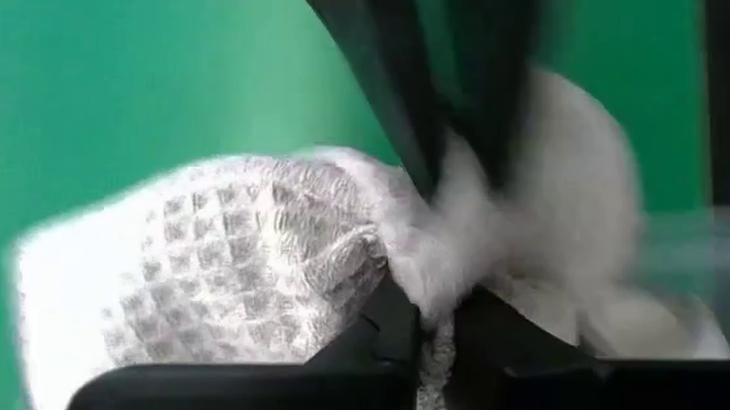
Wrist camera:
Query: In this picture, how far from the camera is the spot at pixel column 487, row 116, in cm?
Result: It's about 8.3 cm away.
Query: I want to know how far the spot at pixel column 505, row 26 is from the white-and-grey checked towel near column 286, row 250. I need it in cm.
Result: ~7.2 cm
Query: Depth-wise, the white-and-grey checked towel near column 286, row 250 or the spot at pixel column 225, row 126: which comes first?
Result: Should be the white-and-grey checked towel near column 286, row 250.
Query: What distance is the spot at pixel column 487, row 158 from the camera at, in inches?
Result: Somewhere near 3.5 in.
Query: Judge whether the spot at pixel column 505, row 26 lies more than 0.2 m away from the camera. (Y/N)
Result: N
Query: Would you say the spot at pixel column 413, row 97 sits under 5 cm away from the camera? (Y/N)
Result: N
